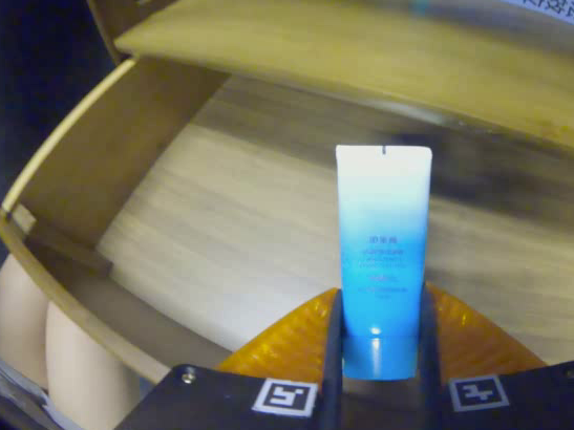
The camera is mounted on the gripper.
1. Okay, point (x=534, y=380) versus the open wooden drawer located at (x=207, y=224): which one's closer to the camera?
point (x=534, y=380)
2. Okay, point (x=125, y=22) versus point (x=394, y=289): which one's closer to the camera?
point (x=394, y=289)
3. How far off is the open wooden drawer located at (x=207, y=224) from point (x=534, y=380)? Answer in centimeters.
22.8
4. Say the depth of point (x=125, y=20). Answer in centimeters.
22.3
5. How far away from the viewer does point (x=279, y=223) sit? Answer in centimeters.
24.2
